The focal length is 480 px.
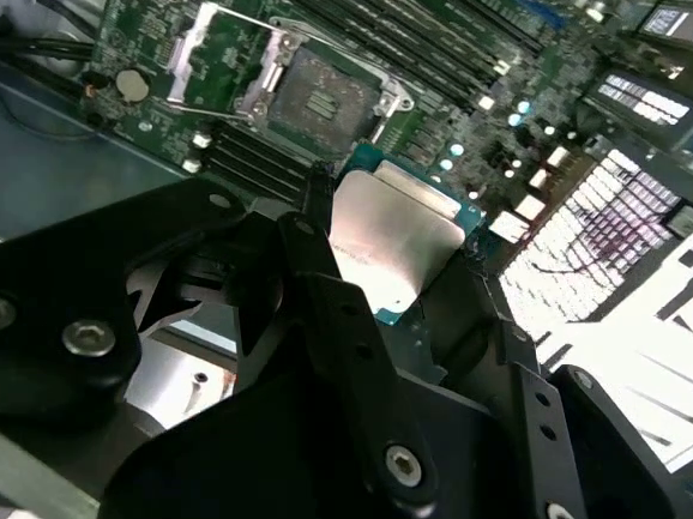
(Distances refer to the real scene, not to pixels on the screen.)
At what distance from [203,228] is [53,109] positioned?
0.983 feet

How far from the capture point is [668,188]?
22.7cm

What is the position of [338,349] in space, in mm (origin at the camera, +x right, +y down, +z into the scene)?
(-1, 14, 75)

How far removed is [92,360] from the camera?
0.061 m

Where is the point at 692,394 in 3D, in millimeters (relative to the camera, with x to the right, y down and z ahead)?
(350, 137, 470)

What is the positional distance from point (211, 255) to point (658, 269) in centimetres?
18.8

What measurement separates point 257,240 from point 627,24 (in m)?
0.293

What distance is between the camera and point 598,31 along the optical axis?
22.9 cm

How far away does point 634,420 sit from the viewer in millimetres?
493

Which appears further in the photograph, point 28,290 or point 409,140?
point 409,140

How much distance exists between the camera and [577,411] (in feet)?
0.339

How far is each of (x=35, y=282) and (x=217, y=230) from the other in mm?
37

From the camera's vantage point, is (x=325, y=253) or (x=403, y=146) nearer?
(x=325, y=253)

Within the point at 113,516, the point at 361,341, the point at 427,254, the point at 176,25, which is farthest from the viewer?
the point at 176,25

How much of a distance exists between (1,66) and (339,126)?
23.1 centimetres

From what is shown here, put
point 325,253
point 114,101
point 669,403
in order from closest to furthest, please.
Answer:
point 325,253, point 114,101, point 669,403

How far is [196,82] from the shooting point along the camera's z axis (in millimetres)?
311

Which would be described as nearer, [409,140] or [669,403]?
[409,140]

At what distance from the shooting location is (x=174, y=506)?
0.173ft

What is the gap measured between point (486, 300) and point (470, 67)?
21.6cm

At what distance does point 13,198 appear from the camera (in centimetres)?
26.6

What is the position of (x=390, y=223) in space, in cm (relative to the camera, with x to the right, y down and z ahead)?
(1.3, -1.1, 14.4)

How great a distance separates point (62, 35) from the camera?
31.6 centimetres
